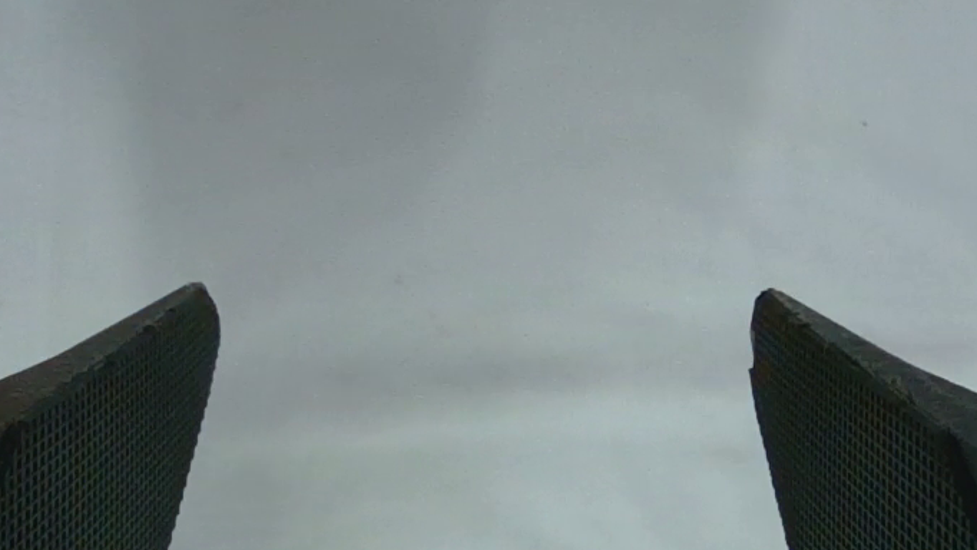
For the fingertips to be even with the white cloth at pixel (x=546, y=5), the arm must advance 0.09 m.
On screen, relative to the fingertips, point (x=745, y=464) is lower.
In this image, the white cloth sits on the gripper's right.
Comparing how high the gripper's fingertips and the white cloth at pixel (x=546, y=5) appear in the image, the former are lower.
